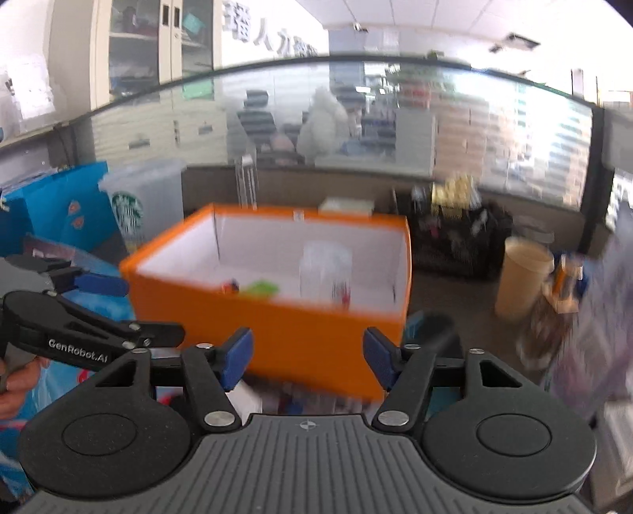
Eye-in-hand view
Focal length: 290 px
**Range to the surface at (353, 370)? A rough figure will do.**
roughly 9 in

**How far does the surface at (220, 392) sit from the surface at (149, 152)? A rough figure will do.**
roughly 31 in

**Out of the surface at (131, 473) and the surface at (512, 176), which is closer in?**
the surface at (131, 473)

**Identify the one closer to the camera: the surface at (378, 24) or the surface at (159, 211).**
the surface at (159, 211)

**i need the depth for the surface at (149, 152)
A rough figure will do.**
roughly 26 in

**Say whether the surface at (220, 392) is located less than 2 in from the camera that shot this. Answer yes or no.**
no

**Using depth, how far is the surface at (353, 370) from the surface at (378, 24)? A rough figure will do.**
roughly 204 in

